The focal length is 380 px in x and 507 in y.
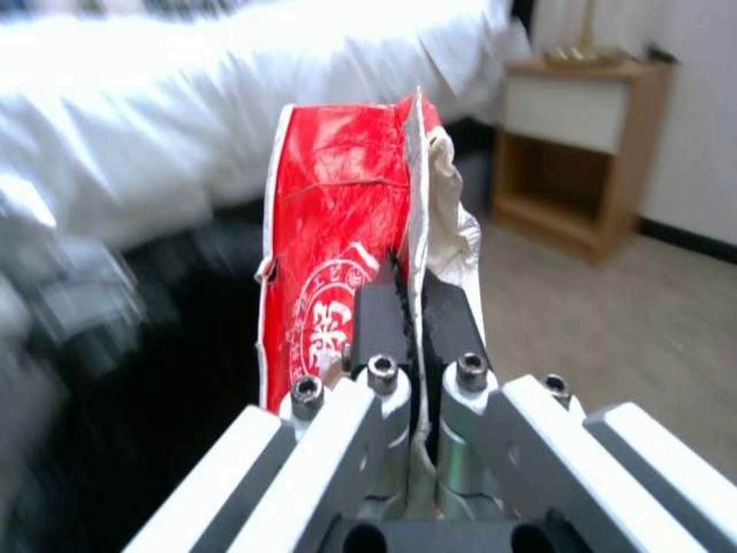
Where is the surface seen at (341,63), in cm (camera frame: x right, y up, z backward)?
(-6.6, 39.3, -90.6)

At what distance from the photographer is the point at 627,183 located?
116.0cm

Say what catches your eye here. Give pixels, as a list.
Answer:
- red-and-white snack bag [338, 253]

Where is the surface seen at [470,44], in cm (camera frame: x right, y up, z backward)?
(28.9, 49.4, -104.4)

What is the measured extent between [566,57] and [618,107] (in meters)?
0.211

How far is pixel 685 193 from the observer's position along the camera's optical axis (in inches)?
47.49

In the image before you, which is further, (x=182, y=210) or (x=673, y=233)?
(x=673, y=233)

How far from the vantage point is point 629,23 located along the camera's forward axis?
3.966 feet

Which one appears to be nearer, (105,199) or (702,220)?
(105,199)

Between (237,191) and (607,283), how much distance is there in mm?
1068

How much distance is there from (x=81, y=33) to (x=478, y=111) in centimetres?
108.7

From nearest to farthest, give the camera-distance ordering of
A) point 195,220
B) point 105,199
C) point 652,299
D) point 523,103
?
point 105,199
point 195,220
point 652,299
point 523,103

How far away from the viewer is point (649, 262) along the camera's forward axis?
1.200 m

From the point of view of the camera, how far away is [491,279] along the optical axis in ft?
3.800

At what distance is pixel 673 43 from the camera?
1.139 meters

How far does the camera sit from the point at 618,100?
3.355ft

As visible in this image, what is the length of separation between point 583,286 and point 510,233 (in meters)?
0.330

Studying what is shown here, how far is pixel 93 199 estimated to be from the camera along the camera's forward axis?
0.662m
